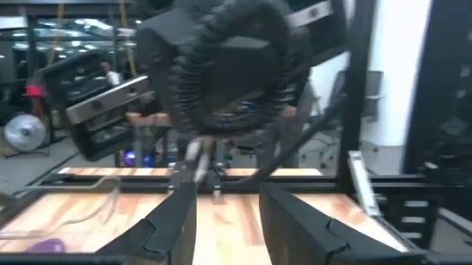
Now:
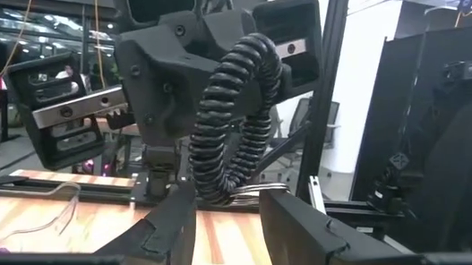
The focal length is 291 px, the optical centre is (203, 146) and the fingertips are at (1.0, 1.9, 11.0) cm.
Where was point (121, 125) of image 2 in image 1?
[148, 113]
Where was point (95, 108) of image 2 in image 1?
[123, 99]
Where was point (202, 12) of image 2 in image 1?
out of view
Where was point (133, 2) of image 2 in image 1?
out of view
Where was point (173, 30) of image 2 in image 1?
[188, 12]
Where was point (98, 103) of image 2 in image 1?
[125, 94]
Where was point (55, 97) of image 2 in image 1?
[86, 93]
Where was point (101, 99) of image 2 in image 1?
[128, 90]
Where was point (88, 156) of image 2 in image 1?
[122, 146]
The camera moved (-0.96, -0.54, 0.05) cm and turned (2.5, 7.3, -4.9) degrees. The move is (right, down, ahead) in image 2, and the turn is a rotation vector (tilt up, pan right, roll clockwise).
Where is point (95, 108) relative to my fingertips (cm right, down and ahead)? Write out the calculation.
Match in image 1: (123, 99)
Lens distortion: small
Without the rotation = (123, 99) rotated by (-2.5, -7.3, 4.9) degrees = (86, 102)
Disparity in x = 86 - 95 = -9 px, too small to triangulate
Depth ≈ 15.6 cm
Right of the camera = (x - centre x) * depth / focal length = (95 - 203) * 15.6 / 291 = -5.8 cm
Down from the camera = (y - centre y) * depth / focal length = (108 - 146) * 15.6 / 291 = -2.0 cm
Offset = (right, down, depth) - fingertips = (-5.8, -2.0, 15.6) - (1.0, 1.9, 11.0) = (-6.8, -3.9, 4.6) cm
Between the fingers? no
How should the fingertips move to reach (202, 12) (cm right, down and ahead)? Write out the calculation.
Match in image 1: out of view, so can't triangulate
Depth ≈ 19.0 cm
Right of the camera = (x - centre x) * depth / focal length = (202 - 203) * 19.0 / 291 = -0.1 cm
Down from the camera = (y - centre y) * depth / focal length = (12 - 146) * 19.0 / 291 = -8.7 cm
Offset = (right, down, depth) - fingertips = (-0.1, -8.7, 19.0) - (1.0, 1.9, 11.0) = (-1.1, -10.6, 8.0) cm
Between the fingers? no
